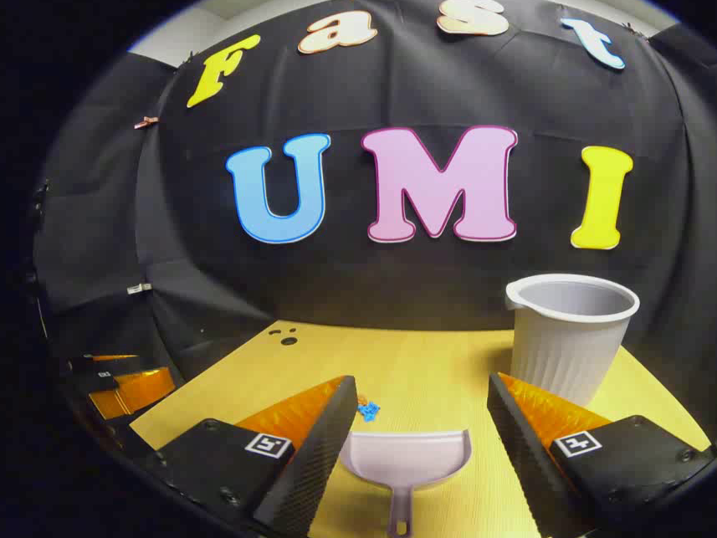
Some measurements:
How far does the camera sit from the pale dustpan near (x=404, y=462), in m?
0.310 metres
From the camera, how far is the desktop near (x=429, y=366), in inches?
23.3 inches
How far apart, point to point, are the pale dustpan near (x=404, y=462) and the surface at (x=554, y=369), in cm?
28.7 centimetres
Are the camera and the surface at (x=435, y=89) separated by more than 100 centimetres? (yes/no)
no
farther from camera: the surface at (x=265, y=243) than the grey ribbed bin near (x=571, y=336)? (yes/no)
yes
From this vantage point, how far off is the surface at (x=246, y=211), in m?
0.734 metres
